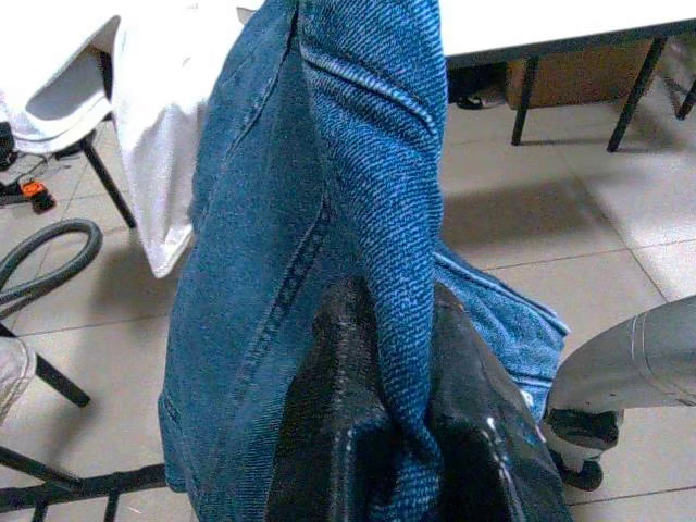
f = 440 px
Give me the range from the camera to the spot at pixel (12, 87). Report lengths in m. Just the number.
0.37
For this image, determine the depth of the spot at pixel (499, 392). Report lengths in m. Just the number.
0.06
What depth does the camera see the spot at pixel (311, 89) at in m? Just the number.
0.08
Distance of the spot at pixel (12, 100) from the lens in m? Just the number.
0.37
